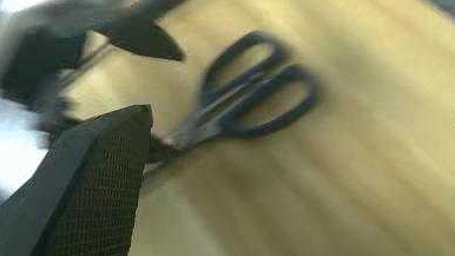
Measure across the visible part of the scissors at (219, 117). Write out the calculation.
True size ≈ 12.6 cm
Opposite edges: (151, 173), (284, 66)
Size in the image = √((284 − 151)² + (173 − 66)²) = 171 px
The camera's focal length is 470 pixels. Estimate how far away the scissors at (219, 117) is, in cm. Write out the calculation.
Distance from the camera = focal length × true size ÷ size in the image = 470 × 12.6 ÷ 171 = 34.6 cm
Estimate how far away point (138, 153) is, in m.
0.096
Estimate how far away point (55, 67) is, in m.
0.232
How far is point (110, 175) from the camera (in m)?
0.081
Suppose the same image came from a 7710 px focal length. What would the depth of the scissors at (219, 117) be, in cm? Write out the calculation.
Distance from the camera = focal length × true size ÷ size in the image = 7710 × 12.6 ÷ 171 = 568.1 cm
